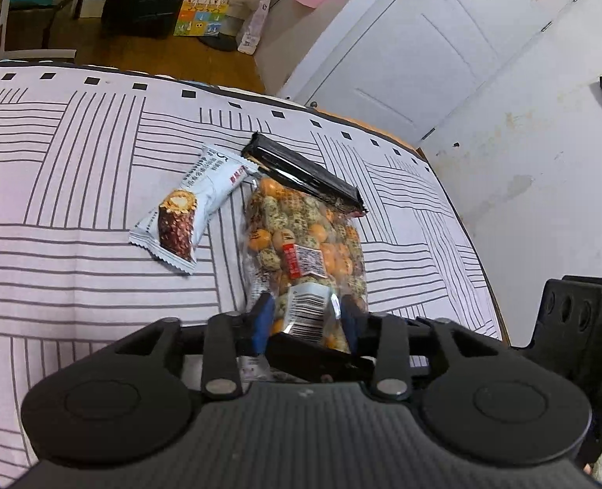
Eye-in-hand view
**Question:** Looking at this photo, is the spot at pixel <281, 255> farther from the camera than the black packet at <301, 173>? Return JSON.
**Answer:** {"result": false}

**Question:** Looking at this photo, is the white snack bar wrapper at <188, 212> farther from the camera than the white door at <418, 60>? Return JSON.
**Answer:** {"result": false}

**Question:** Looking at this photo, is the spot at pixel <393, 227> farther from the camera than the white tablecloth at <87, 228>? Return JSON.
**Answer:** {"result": true}

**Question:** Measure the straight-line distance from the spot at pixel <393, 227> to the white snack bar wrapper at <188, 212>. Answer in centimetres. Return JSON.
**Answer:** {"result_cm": 23.8}

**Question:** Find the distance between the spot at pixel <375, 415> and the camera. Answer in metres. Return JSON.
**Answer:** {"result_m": 0.050}

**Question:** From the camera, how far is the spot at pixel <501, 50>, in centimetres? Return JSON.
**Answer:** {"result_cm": 99.8}

